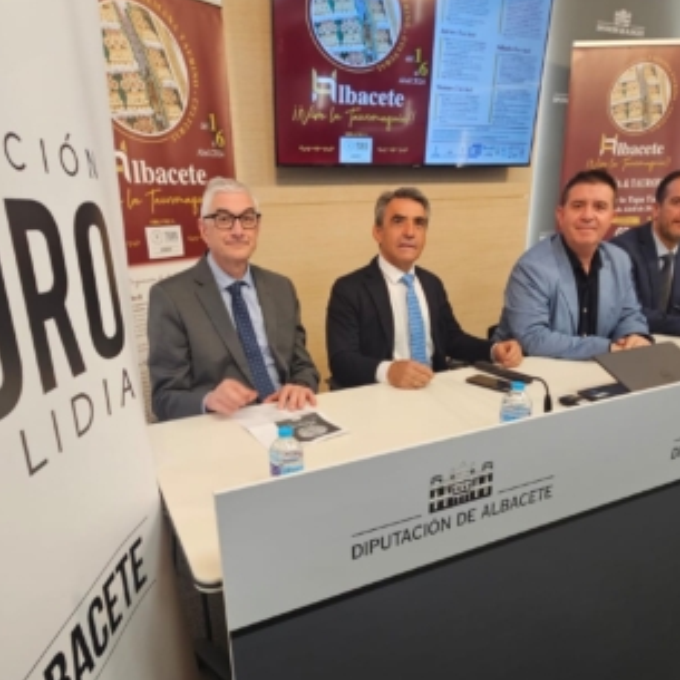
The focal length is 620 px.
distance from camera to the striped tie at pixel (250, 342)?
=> roughly 219 centimetres
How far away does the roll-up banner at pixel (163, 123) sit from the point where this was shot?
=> roughly 268 centimetres
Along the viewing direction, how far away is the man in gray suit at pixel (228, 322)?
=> roughly 212 centimetres
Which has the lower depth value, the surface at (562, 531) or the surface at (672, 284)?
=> the surface at (562, 531)
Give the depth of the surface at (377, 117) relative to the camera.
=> roughly 321 centimetres
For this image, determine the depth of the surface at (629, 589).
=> roughly 159 centimetres
